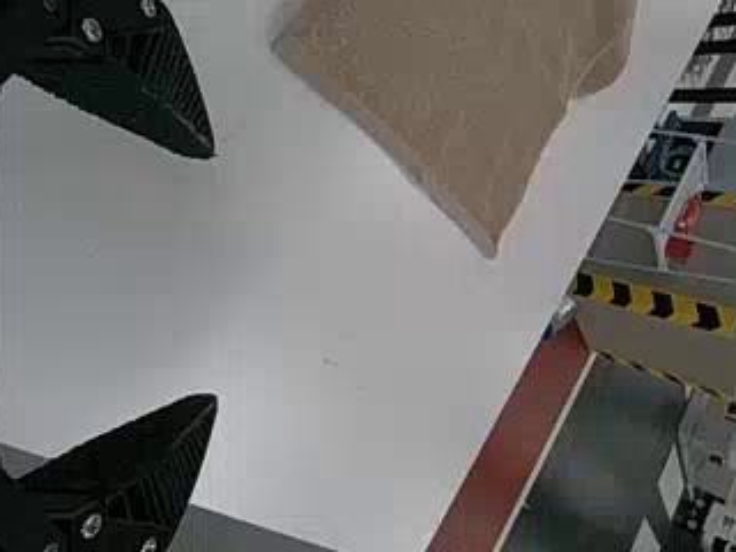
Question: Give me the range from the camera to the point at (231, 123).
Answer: Approximately 0.32 meters.

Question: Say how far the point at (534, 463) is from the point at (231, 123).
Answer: Approximately 3.03 meters.

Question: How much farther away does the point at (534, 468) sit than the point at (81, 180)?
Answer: Approximately 2.62 meters.

